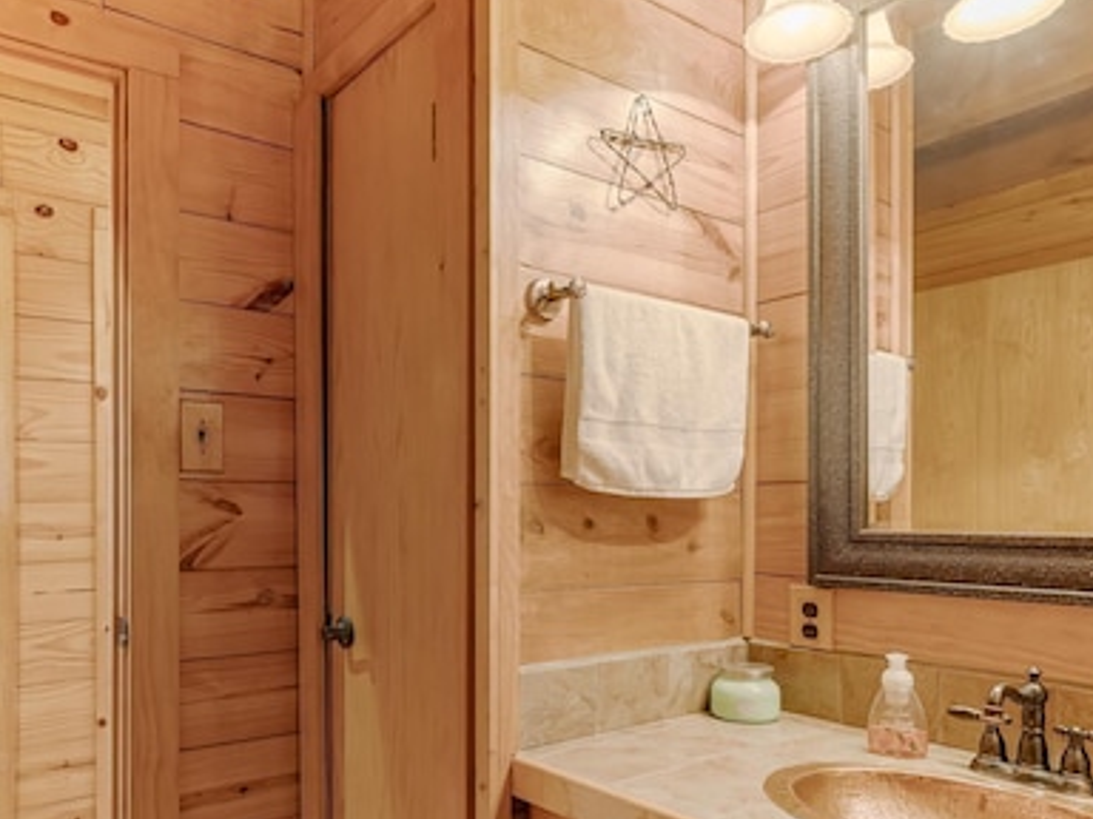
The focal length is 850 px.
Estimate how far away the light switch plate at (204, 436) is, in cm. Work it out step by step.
Endpoints: (200, 398), (200, 475)
Actual size ≈ 15.7 cm
Apparent size = 475 - 398 = 77 px
Distance = focal length × actual size / apparent size = 850 × 15.7 / 77 = 173.3 cm
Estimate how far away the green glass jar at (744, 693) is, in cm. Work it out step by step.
Endpoints: (707, 694), (781, 694)
Actual size ≈ 13.1 cm
Apparent size = 781 - 707 = 74 px
Distance = focal length × actual size / apparent size = 850 × 13.1 / 74 = 150.5 cm
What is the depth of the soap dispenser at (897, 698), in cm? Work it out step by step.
Endpoints: (897, 651), (897, 758)
Actual size ≈ 16.2 cm
Apparent size = 758 - 651 = 107 px
Distance = focal length × actual size / apparent size = 850 × 16.2 / 107 = 128.7 cm
